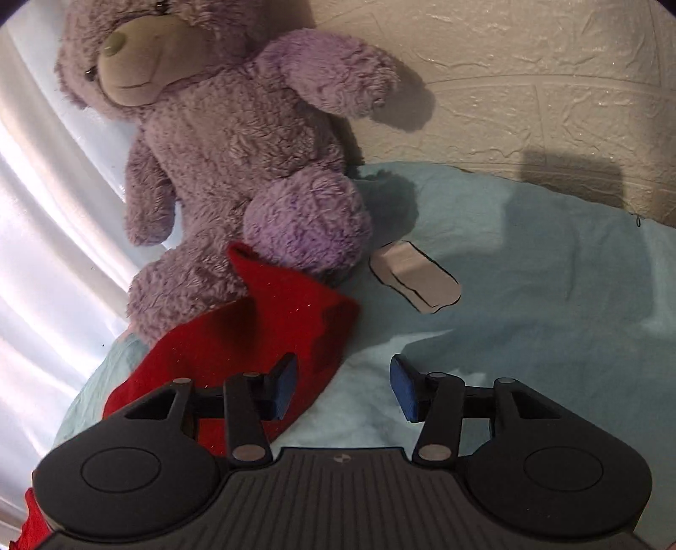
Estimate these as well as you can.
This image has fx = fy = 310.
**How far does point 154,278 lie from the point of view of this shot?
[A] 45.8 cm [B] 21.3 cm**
B

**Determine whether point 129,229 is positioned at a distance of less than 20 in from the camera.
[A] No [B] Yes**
B

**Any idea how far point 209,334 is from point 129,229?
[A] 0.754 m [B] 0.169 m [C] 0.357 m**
B

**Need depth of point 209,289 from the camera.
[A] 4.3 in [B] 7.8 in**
B

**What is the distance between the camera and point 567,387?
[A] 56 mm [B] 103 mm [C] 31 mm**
B

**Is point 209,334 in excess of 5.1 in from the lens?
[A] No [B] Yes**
B

